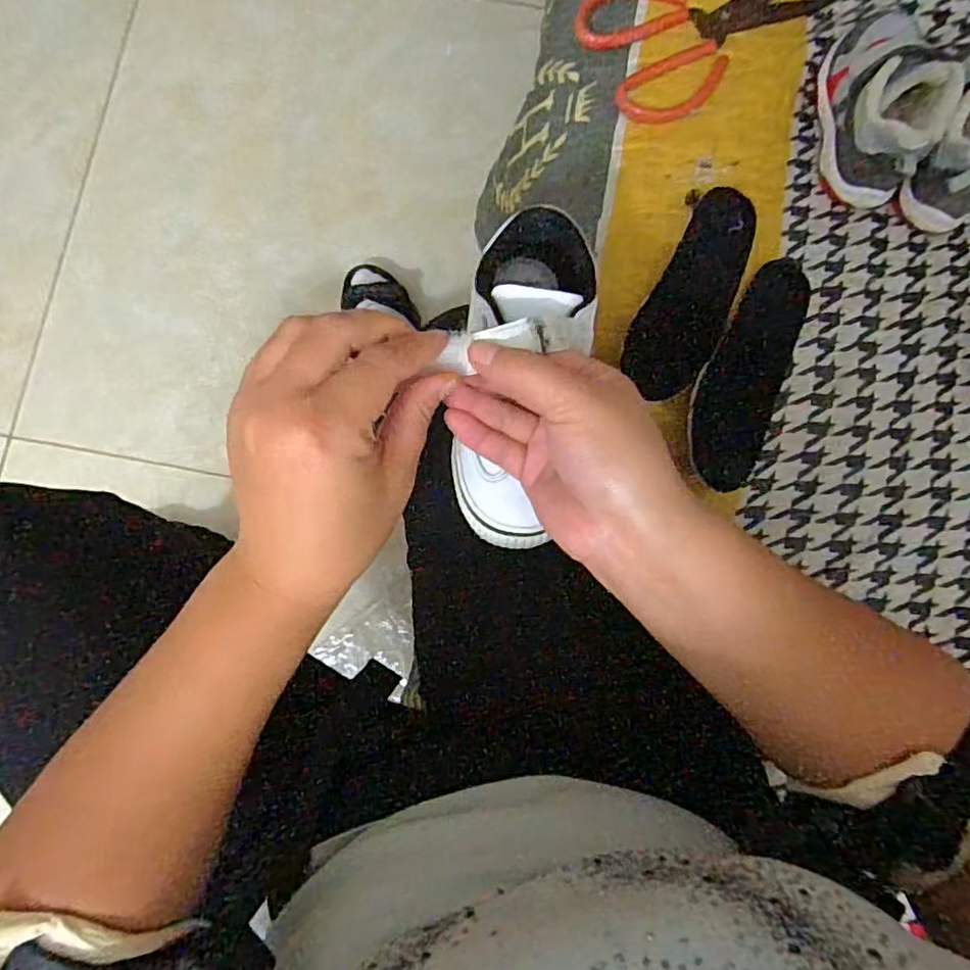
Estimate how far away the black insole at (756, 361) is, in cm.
46.1
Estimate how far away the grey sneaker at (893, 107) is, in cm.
47.2
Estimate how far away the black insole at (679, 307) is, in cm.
46.1
